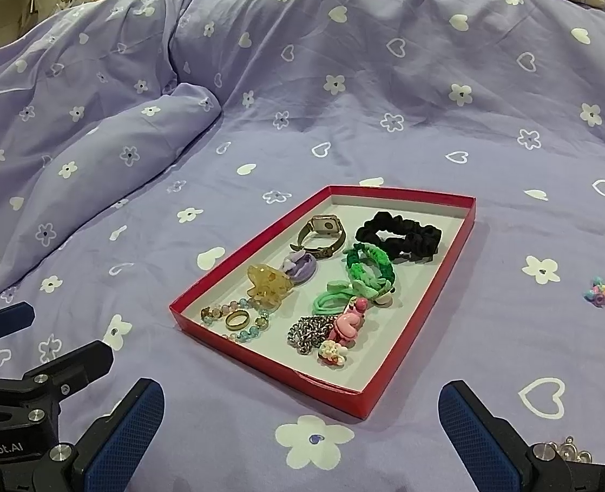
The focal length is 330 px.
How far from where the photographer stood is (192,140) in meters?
0.779

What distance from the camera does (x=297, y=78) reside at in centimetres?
63.5

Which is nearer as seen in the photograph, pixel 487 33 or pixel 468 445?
pixel 468 445

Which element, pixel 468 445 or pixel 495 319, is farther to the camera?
pixel 495 319

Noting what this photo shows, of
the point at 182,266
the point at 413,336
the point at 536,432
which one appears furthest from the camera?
the point at 182,266

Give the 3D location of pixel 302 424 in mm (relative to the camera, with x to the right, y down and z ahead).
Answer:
(0, 104, 175)

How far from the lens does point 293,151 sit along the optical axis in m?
0.608

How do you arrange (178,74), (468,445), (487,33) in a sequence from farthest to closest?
1. (178,74)
2. (487,33)
3. (468,445)

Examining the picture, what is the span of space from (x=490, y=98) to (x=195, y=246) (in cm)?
53.6

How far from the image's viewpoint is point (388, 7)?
1.615ft

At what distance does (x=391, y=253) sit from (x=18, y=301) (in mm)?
573

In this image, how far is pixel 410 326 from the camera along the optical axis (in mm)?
217

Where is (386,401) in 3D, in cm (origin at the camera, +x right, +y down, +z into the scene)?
(5.4, 9.7, 18.9)

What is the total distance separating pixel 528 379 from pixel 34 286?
0.660 m

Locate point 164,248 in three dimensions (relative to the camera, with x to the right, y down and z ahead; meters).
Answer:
(-0.193, 0.000, 0.441)

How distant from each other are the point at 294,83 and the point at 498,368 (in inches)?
25.03

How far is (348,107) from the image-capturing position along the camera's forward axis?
0.591 m

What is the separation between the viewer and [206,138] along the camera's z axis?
0.773 m

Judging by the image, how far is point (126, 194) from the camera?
651 millimetres

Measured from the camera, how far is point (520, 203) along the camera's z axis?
353mm

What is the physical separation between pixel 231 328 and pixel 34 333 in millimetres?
310

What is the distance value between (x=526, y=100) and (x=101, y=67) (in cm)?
99.9

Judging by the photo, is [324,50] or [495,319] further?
[324,50]
